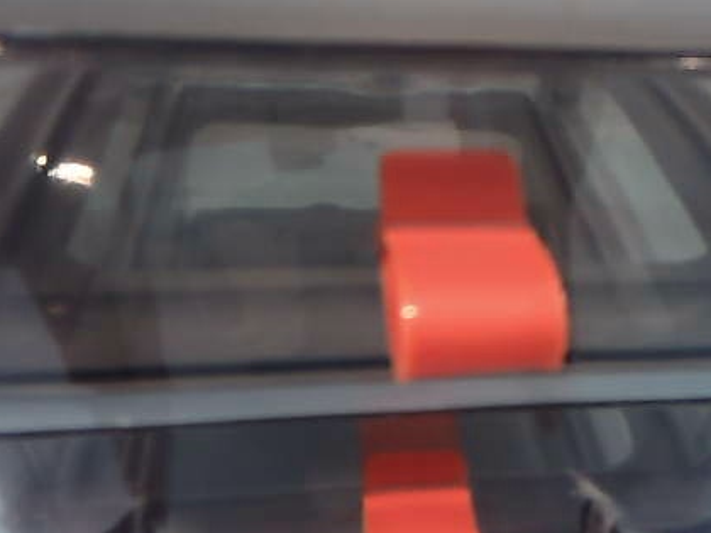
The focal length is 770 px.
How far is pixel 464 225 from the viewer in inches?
3.51

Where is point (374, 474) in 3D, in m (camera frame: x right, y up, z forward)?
(0.003, -0.032, 0.122)

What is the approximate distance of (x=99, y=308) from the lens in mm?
102

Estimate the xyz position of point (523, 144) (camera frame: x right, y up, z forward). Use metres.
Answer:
(0.020, 0.015, 0.091)

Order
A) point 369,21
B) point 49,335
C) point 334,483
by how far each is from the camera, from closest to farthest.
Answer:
point 369,21 → point 49,335 → point 334,483

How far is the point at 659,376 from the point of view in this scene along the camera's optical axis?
11.1cm

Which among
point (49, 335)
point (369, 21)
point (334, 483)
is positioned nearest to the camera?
point (369, 21)

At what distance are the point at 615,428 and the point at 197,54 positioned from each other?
3.47 inches

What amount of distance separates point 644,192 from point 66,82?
6.9 cm

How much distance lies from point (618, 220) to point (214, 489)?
7.5 centimetres

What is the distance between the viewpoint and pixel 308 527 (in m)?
0.13

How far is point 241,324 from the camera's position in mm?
104

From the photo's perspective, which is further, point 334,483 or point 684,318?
point 334,483

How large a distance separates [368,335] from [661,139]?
0.151ft

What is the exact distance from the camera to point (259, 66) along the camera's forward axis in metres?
0.08

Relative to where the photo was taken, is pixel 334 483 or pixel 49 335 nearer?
pixel 49 335

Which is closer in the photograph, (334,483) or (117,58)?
(117,58)

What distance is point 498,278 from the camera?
3.26 inches

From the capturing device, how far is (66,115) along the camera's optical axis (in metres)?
0.09

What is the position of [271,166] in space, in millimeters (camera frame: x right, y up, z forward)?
(-10, 12, 92)

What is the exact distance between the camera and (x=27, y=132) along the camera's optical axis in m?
0.09

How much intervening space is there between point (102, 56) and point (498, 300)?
0.05 meters
